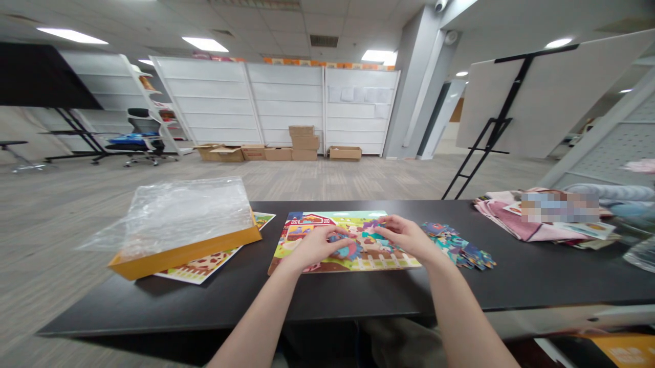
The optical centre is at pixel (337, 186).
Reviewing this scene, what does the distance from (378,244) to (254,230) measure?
296 mm

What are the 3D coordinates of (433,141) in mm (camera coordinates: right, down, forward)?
(1804, -1125, 2966)

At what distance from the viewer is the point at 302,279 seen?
0.998 feet

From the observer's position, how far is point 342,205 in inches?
65.34

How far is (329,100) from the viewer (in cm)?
246.6

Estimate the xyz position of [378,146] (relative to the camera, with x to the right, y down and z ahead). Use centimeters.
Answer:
(80.2, -103.8, 307.9)

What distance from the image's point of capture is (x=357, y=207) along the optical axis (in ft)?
5.394

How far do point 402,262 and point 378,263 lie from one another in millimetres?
51

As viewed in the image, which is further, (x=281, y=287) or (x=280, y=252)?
(x=280, y=252)

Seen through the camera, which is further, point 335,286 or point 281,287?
point 335,286

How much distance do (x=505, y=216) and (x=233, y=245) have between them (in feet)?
2.556

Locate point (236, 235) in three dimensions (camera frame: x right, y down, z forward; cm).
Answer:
(-23.0, 14.7, 36.1)

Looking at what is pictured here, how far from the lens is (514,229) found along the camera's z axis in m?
0.450

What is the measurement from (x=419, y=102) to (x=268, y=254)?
3188mm

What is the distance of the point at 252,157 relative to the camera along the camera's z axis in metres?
2.825

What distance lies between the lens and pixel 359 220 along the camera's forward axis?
470 millimetres

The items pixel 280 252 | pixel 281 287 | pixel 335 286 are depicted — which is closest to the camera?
pixel 281 287

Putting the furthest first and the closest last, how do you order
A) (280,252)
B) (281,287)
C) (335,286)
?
1. (280,252)
2. (335,286)
3. (281,287)

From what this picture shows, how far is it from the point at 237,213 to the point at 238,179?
118mm

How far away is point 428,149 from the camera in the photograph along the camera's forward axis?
302.0 centimetres

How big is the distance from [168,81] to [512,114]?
3.549m

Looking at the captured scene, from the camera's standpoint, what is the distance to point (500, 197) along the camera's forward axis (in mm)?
558
